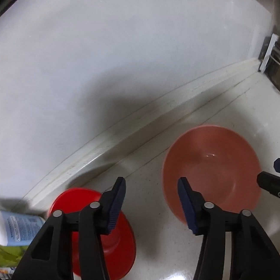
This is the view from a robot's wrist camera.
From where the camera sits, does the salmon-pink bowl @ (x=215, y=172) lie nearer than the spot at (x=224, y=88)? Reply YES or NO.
YES.
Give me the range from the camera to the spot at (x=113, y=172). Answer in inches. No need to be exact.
Estimated at 8in.
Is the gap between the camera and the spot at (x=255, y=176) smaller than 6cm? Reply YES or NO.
NO.
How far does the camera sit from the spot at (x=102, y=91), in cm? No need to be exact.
Maybe 12cm.
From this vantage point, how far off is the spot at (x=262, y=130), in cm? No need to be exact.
Looks like 17cm.
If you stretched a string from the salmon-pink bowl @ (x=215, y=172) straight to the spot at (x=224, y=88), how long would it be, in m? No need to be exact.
Best guess: 0.18m.
